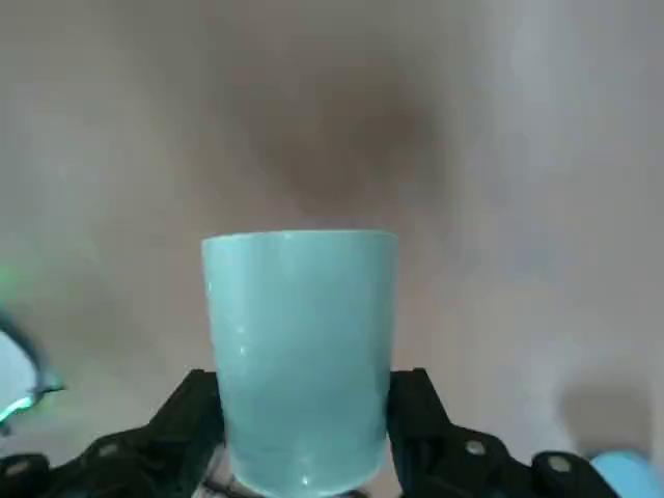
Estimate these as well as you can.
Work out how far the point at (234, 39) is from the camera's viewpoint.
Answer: 28.5 centimeters
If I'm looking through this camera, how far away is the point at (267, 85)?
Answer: 29.5 centimeters
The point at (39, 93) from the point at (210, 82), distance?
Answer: 16.7 centimeters
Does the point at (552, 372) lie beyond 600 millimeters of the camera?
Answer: no
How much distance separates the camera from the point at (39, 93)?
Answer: 34.7 centimeters
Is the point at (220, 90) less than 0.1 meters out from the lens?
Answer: no
